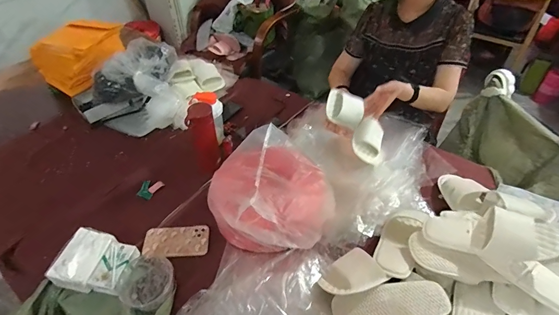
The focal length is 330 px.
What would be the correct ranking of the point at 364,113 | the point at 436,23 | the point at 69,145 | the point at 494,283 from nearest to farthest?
1. the point at 494,283
2. the point at 364,113
3. the point at 436,23
4. the point at 69,145

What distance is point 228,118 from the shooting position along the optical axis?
45.06 inches

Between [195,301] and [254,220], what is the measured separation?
0.226 metres

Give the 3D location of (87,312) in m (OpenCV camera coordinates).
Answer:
(-0.416, 0.336, 0.711)

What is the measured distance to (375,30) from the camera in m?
1.128

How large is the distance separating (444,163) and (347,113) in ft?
0.964

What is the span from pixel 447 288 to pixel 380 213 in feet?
0.721

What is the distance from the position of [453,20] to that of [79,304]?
1285 millimetres

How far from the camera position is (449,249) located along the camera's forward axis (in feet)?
2.338

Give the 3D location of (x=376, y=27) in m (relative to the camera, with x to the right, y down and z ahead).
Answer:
(0.334, -0.445, 1.124)

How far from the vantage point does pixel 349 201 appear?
0.847 m

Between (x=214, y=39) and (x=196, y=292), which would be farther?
(x=214, y=39)

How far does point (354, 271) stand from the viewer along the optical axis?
701 millimetres

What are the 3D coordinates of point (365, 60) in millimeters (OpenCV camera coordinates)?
(313, -353, 1196)

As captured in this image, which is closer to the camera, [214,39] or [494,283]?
[494,283]

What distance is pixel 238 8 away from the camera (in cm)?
180.8

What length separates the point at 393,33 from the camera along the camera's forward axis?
3.628 ft

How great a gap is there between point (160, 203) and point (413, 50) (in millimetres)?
936

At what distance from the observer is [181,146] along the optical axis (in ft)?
3.423

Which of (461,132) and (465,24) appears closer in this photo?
(465,24)

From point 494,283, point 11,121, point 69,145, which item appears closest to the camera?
point 494,283

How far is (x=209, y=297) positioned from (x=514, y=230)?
0.639 metres

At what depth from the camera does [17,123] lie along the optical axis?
50.54 inches
